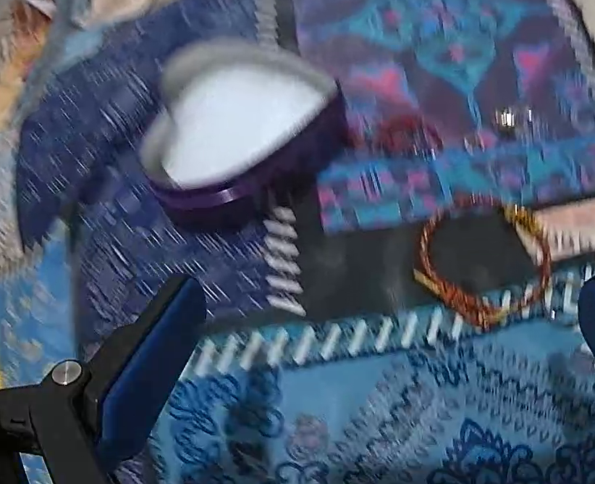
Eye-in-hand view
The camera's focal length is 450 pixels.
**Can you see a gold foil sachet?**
No.

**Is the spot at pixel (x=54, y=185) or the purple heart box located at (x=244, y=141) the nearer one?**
purple heart box located at (x=244, y=141)

